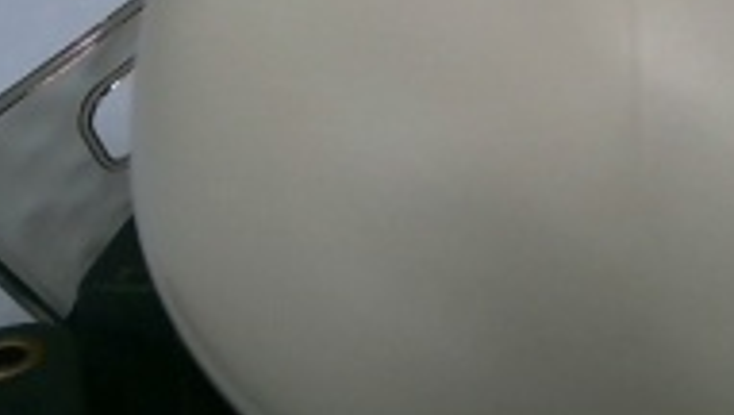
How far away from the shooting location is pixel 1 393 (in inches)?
2.72

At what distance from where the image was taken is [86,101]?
0.633 ft

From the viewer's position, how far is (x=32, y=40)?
0.946ft

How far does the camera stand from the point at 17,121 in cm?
18.0

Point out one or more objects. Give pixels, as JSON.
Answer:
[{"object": "bottle", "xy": [597, 128]}]

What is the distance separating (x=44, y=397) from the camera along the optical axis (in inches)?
2.71

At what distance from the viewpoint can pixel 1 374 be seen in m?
0.071

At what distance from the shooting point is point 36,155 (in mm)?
185

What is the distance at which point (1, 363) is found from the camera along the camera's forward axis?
7.5 cm
